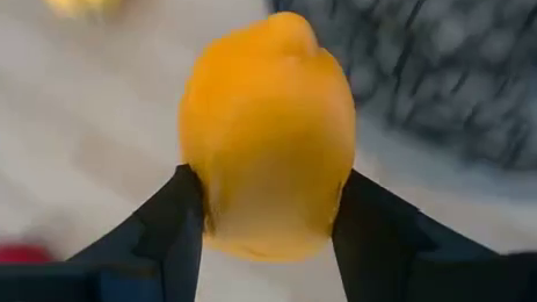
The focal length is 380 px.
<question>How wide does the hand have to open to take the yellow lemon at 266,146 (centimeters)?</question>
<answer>Roughly 4.3 centimeters</answer>
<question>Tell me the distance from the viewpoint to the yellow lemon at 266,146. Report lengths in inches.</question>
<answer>Roughly 3.3 inches</answer>
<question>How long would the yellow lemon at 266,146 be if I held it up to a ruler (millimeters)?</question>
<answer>Roughly 63 millimeters</answer>
